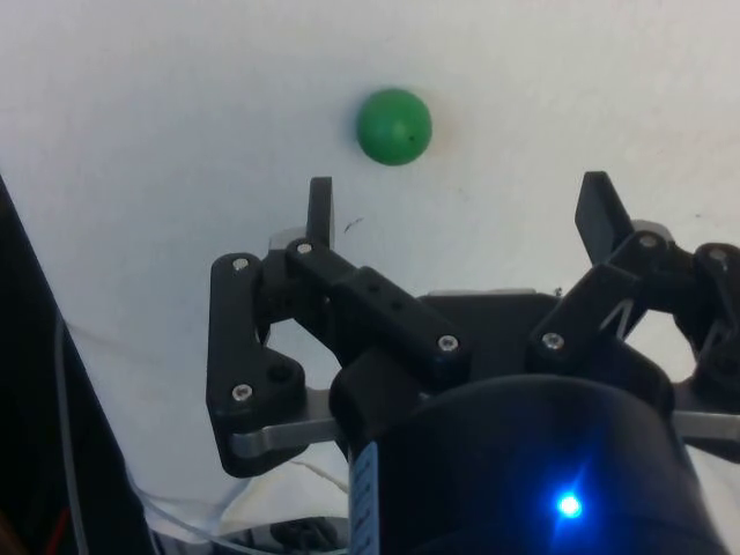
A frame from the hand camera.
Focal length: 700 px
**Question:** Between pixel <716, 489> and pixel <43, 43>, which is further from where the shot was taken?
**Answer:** pixel <716, 489>

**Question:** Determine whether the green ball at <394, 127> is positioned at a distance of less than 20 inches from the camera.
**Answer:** yes

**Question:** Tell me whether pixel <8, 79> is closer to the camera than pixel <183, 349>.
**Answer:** yes

